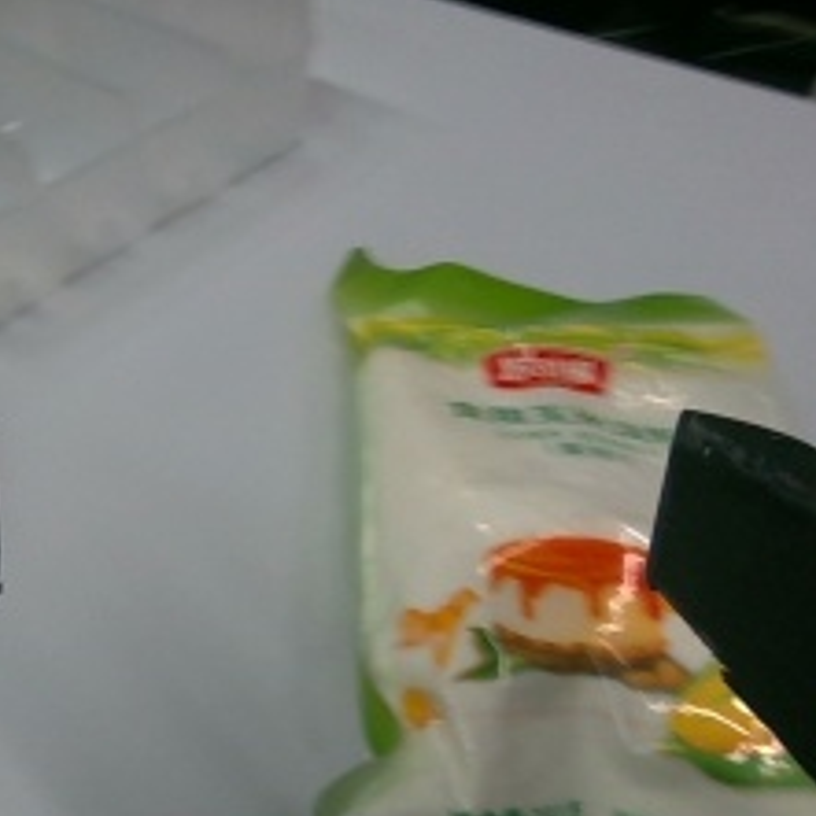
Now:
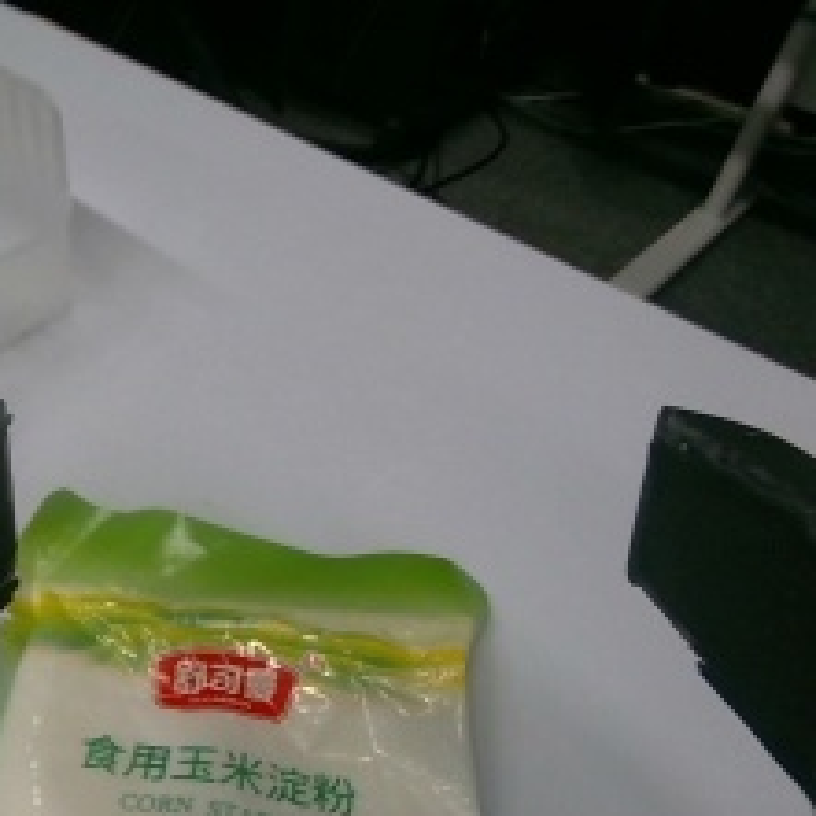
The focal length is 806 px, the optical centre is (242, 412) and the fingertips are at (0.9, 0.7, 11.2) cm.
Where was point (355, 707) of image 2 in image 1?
[670, 378]
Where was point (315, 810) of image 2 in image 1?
[659, 442]
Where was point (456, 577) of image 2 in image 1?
[717, 306]
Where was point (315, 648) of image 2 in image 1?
[622, 340]
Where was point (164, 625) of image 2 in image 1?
[481, 336]
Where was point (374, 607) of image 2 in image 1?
[662, 319]
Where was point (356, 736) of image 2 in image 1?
[674, 399]
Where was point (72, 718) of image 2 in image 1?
[431, 390]
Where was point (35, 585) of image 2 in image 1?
[355, 318]
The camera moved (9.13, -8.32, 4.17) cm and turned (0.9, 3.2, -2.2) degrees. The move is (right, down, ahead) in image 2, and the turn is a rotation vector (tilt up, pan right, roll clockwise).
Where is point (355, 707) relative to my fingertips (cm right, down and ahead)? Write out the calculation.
Match in image 1: (670, 378)
Lens distortion: small
Corrected for the turn = (670, 378) rotated by (-0.9, -3.2, 2.2) degrees = (614, 407)
Shift in y = 407 - 707 = -300 px
Pixels from centre = 407 - 412 = -5 px
Depth = (focal length * move down - pixels from centre * move ahead) / shift = (806 * (-8.32) - (-5) * 4.17) / (-300) = (-6705.92 - (-20.85)) / (-300) = -6685.07 / (-300) = 22.3 cm
Right of the camera = (x - centre x) * depth / focal length = (355 - 242) * 22.3 / 806 = 3.1 cm
Down from the camera = (y - centre y) * depth / focal length = (707 - 412) * 22.3 / 806 = 8.2 cm
From the fingertips = (right, down, depth) - fingertips = (3.1, 8.2, 22.3) - (0.9, 0.7, 11.2) = (2.2, 7.5, 11.1) cm
Would the fingertips close on that exact spot? no
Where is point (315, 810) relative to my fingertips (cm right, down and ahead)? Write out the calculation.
Match in image 1: (659, 442)
Lens distortion: small
Corrected for the turn = (659, 442) rotated by (-0.9, -3.2, 2.2) degrees = (602, 468)
Shift in y = 468 - 810 = -342 px
Pixels from centre = 468 - 412 = 56 px
Depth = (focal length * move down - pixels from centre * move ahead) / shift = (806 * (-8.32) - 56 * 4.17) / (-342) = (-6705.92 - 233.52) / (-342) = -6939.44 / (-342) = 20.3 cm
Right of the camera = (x - centre x) * depth / focal length = (315 - 242) * 20.3 / 806 = 1.8 cm
Down from the camera = (y - centre y) * depth / focal length = (810 - 412) * 20.3 / 806 = 10.0 cm
From the fingertips = (right, down, depth) - fingertips = (1.8, 10.0, 20.3) - (0.9, 0.7, 11.2) = (0.9, 9.3, 9.1) cm
Would the fingertips close on that exact spot? no
